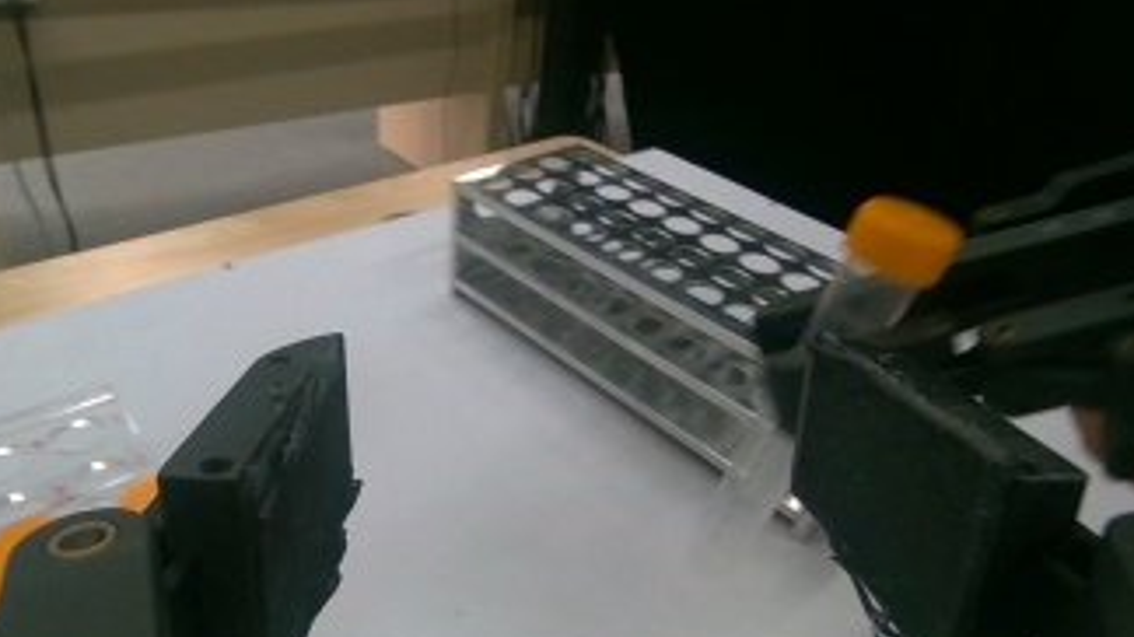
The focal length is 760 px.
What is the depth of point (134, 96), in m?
1.420
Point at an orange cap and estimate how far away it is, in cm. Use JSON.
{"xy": [908, 239], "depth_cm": 15.3}
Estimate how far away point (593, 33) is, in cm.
147.7
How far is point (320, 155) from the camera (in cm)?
230.3
